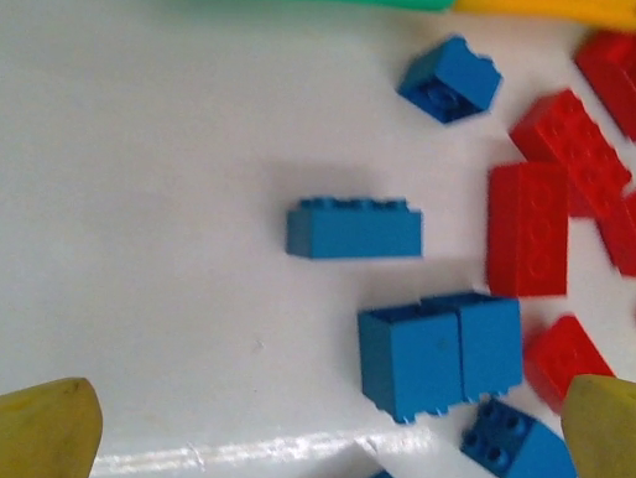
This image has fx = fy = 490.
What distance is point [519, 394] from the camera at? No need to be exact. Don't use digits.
twenty-five centimetres
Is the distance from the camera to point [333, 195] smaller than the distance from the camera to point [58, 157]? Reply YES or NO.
NO
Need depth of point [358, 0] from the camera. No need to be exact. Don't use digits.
nineteen centimetres
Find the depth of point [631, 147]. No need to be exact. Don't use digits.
twenty-eight centimetres
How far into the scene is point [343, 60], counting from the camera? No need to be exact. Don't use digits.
twenty-one centimetres
